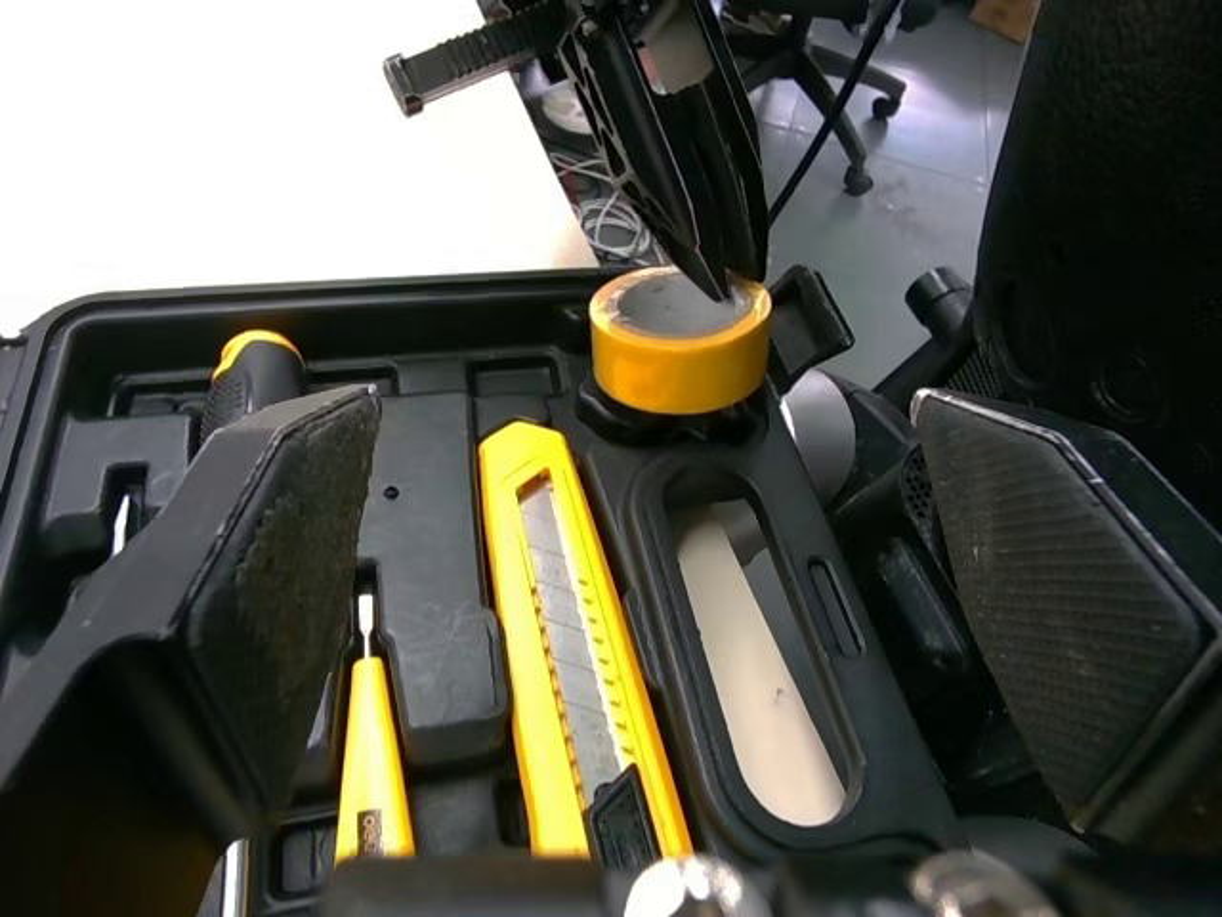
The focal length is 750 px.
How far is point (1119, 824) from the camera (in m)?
0.065
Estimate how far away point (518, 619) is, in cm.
17.6
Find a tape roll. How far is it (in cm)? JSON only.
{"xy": [676, 352], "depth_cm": 20.4}
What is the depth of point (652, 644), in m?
0.177
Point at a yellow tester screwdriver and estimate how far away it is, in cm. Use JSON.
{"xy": [375, 826], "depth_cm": 14.5}
